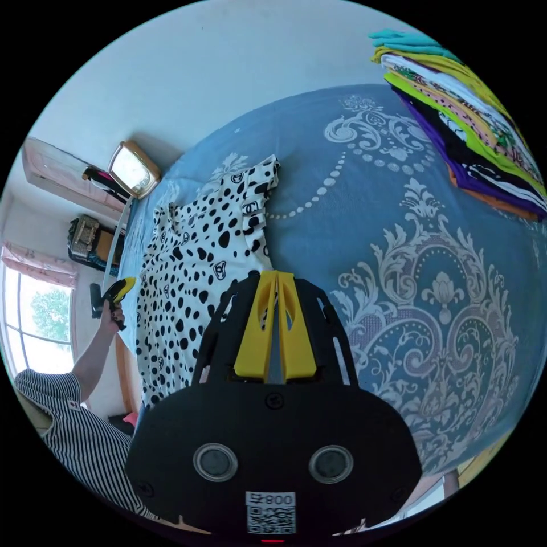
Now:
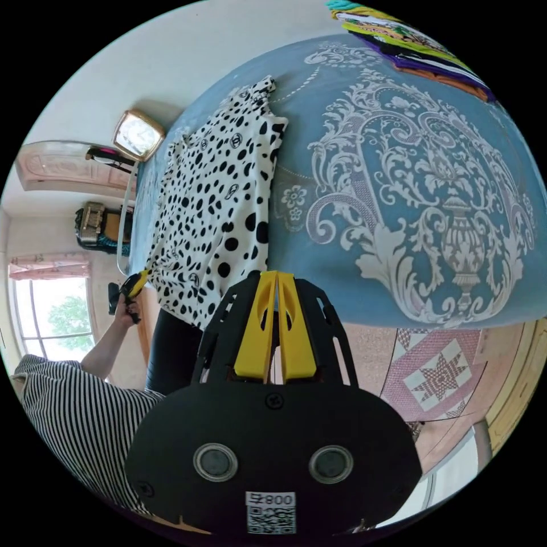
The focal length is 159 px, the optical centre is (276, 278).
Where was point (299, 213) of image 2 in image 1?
hidden
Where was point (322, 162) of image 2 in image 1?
hidden
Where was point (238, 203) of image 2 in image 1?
hidden
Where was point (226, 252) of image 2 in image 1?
hidden
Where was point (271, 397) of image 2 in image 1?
on the gripper
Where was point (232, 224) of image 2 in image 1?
hidden
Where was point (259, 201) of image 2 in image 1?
hidden
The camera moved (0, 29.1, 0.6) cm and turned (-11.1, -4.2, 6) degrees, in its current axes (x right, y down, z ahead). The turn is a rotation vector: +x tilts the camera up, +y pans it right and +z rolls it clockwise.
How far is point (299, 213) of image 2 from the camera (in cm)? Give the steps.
Same point in image 1: hidden, so can't triangulate
Estimated depth ≈ 24.0 cm
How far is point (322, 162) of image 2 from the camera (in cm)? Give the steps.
Same point in image 1: hidden, so can't triangulate
Estimated depth ≈ 21.7 cm
